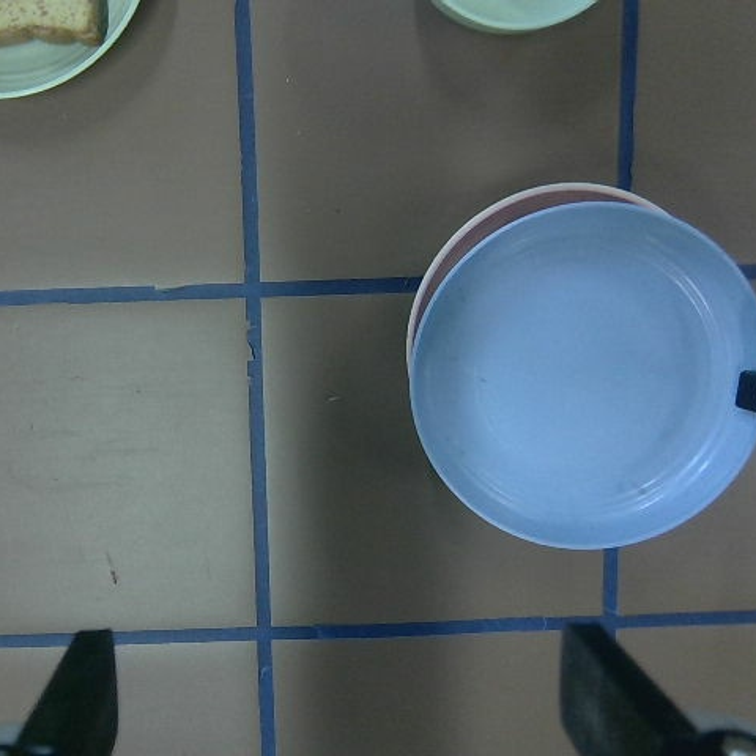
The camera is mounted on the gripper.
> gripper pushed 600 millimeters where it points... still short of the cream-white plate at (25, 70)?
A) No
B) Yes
A
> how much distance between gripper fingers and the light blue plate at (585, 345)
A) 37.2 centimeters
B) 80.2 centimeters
A
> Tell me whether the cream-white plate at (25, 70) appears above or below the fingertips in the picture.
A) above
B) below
A
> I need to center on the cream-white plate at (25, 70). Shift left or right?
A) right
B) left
B
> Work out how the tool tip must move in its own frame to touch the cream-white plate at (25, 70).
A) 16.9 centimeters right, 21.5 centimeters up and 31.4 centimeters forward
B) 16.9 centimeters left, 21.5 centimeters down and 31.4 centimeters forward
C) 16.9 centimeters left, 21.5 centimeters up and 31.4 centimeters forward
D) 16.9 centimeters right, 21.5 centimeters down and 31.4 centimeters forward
C
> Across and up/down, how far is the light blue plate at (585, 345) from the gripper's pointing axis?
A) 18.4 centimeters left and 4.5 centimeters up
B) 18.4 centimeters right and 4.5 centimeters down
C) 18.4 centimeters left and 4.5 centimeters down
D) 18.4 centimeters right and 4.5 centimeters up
D
